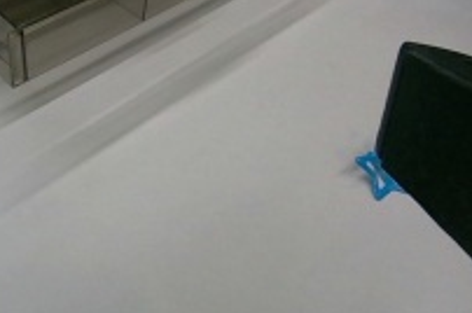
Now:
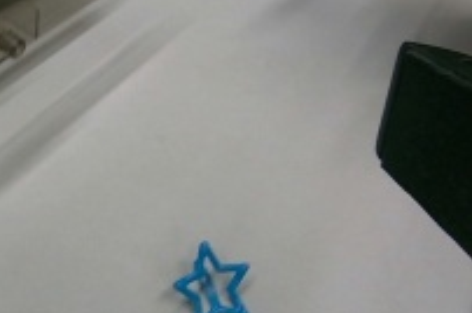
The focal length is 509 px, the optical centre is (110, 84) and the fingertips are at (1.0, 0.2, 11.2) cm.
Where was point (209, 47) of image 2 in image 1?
[372, 3]
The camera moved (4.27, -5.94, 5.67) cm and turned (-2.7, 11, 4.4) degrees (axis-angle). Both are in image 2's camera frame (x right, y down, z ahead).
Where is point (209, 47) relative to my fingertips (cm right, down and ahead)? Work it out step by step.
Same point in image 1: (372, 3)
Lens distortion: small
Corrected for the turn = (372, 3) rotated by (2.7, -11, -4.4) degrees = (253, -30)
Shift in y = -30 − 47 = -77 px
Pixels from centre = -30 − 84 = -114 px
Depth = (focal length × move down − pixels from centre × move ahead) ÷ shift = (509 × (-5.94) − (-114) × 5.67) ÷ (-77) = (-3023.46 − (-646.38)) ÷ (-77) = -2377.08 ÷ (-77) = 30.9 cm
Right of the camera = (x − centre x) × depth ÷ focal length = (209 − 110) × 30.9 ÷ 509 = 6.0 cm
Down from the camera = (y − centre y) × depth ÷ focal length = (47 − 84) × 30.9 ÷ 509 = -2.2 cm
From the fingertips = (right, down, depth) − fingertips = (6.0, -2.2, 30.9) − (1.0, 0.2, 11.2) = (5.0, -2.4, 19.7) cm
Would closing now pinch that exact spot? no
